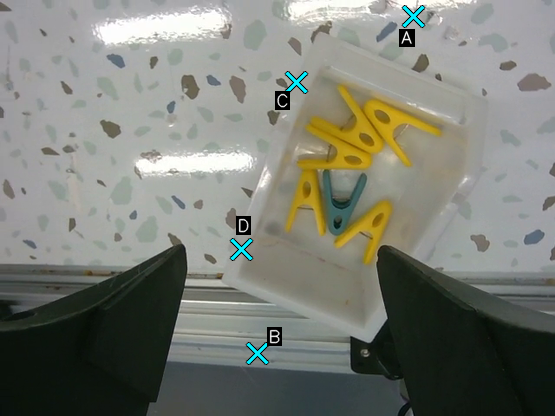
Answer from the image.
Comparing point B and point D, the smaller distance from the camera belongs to point D.
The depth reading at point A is 23.4 cm.
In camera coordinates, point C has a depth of 20.2 cm.
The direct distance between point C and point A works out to 10.7 cm.
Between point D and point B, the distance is 19.0 cm.
